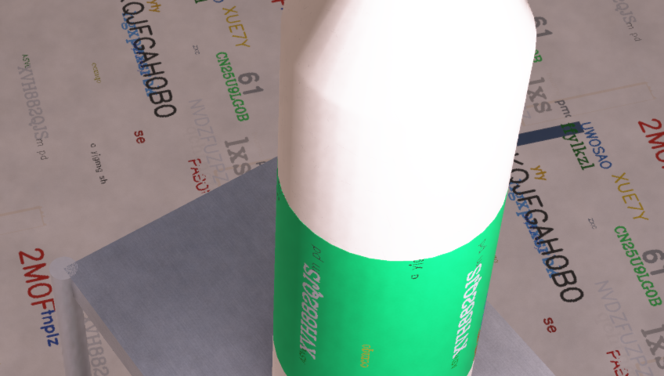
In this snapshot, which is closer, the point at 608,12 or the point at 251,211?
the point at 251,211

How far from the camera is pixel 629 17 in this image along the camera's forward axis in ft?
5.52

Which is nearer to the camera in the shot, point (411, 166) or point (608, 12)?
point (411, 166)

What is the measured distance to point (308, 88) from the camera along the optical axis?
0.58m

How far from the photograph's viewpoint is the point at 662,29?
167.5cm

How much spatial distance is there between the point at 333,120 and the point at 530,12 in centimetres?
8.0

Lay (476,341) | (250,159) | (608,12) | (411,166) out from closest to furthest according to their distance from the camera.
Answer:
(411,166) < (476,341) < (250,159) < (608,12)

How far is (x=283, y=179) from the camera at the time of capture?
641 mm

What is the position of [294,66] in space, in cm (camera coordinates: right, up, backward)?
(-1.3, 4.1, -58.4)

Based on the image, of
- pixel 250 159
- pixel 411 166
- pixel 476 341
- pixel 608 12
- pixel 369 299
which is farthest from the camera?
pixel 608 12

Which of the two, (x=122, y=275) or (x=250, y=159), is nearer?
(x=122, y=275)

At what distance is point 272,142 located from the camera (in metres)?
1.57

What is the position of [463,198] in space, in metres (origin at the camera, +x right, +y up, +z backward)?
(0.046, -0.004, -0.611)

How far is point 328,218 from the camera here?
0.62 metres

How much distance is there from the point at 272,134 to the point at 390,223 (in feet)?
3.17

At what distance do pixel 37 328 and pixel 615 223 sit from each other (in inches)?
20.00

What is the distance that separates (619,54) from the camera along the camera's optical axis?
1.65 metres

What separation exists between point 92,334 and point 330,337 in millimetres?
782

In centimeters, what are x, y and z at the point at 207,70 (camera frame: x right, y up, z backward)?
(-11.6, 11.0, -162.0)

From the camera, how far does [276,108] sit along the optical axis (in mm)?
1594

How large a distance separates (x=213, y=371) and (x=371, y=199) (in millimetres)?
204

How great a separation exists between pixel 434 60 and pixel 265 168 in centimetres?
30.0

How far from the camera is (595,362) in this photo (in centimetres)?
143.9
